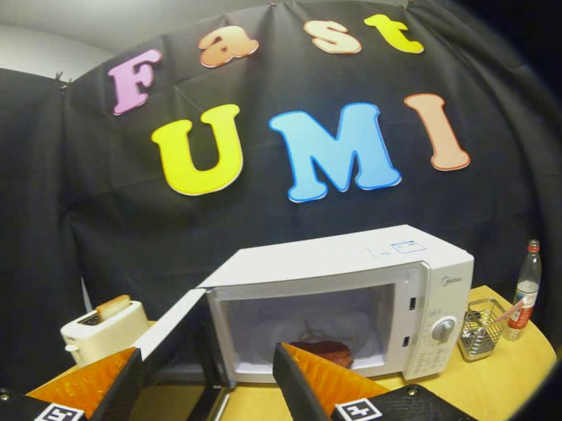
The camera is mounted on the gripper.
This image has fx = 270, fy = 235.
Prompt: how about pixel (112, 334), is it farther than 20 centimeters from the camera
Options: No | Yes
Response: Yes

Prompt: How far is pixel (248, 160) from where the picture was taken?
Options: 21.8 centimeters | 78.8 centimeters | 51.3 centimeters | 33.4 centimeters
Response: 78.8 centimeters

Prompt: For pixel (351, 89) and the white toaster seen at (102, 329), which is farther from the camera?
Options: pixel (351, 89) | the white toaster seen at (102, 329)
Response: pixel (351, 89)

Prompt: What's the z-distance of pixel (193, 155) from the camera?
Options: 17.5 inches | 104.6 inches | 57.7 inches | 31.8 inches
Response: 31.8 inches

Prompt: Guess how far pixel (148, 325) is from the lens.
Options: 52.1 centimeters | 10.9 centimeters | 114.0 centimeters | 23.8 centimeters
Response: 52.1 centimeters

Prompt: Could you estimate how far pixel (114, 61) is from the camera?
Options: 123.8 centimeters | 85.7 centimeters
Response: 85.7 centimeters

